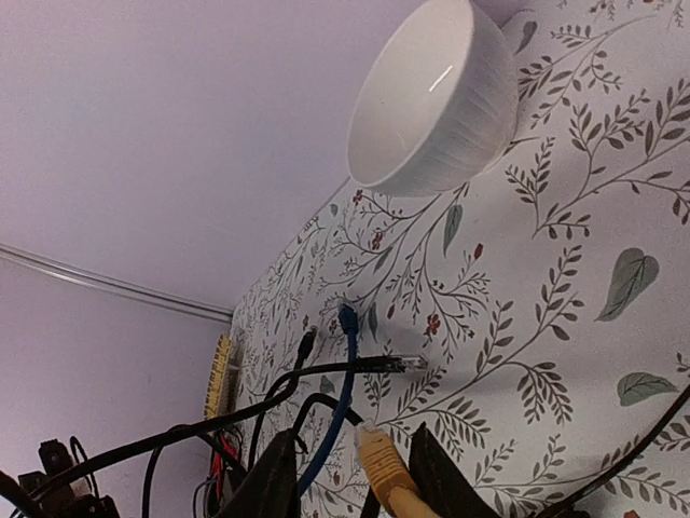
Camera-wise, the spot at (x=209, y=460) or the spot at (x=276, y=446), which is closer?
The spot at (x=276, y=446)

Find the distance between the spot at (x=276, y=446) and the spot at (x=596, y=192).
0.152 meters

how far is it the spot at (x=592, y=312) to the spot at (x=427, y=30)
0.177 meters

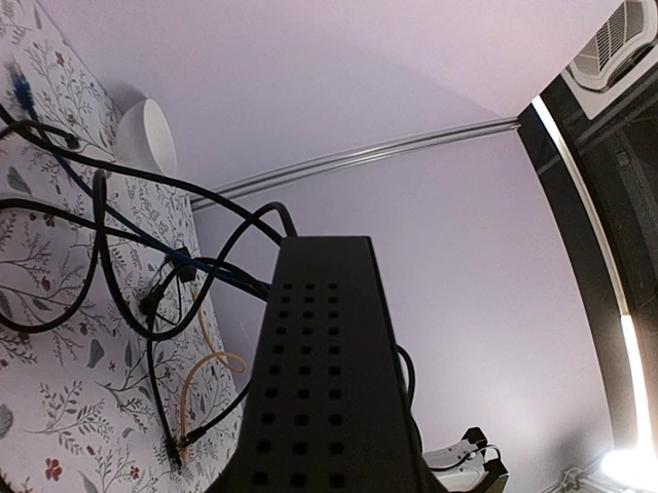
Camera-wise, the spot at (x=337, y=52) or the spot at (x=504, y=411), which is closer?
The spot at (x=337, y=52)

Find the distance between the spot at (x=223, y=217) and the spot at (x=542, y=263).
0.854 meters

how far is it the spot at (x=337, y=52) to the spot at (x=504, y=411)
0.878 meters

